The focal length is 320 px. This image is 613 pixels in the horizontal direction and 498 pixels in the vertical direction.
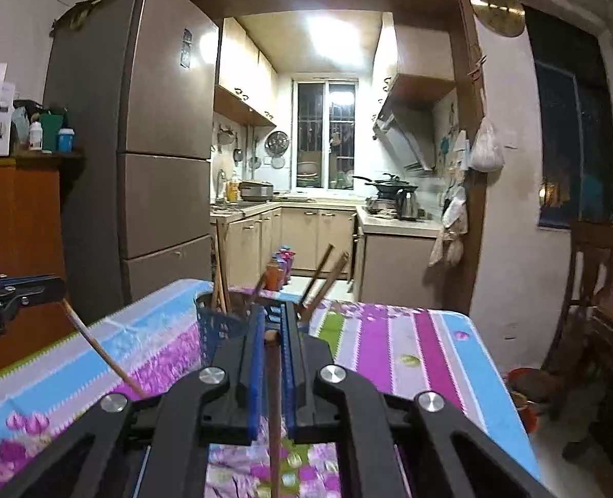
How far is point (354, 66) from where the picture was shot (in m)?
3.05

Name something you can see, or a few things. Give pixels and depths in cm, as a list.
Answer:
- fridge (152, 145): 95.4 cm

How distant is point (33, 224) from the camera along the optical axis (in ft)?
2.36

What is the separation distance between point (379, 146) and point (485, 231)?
91.87 inches

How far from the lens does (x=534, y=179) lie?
1279mm

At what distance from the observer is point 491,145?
4.045ft

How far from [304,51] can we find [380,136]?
4.102ft

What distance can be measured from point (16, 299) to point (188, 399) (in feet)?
0.53

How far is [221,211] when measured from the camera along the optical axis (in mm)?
2035

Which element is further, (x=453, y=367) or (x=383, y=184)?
(x=383, y=184)

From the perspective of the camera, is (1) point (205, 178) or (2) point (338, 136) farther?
(2) point (338, 136)

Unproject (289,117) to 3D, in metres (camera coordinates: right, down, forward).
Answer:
(-0.174, -1.544, 3.497)

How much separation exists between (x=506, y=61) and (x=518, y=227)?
33.83 inches

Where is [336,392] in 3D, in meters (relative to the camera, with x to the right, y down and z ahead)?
(0.008, 0.036, 0.074)

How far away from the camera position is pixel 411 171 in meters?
2.86

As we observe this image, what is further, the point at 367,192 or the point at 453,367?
the point at 367,192

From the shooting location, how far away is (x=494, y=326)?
4.767 ft

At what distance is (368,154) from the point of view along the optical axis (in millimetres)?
3491
